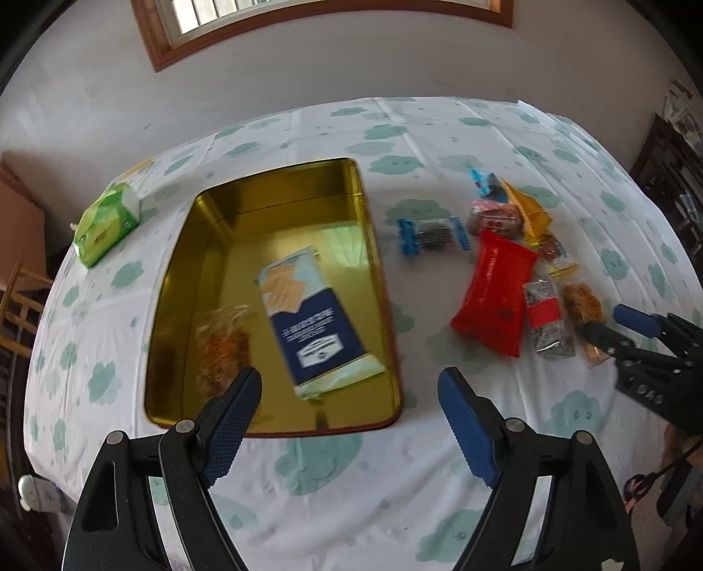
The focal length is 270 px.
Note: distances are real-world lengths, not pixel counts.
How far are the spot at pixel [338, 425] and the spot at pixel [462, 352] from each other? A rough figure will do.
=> 10 cm
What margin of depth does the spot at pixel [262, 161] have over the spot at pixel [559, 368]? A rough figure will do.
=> 18 cm
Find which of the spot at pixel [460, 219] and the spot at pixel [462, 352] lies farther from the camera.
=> the spot at pixel [460, 219]
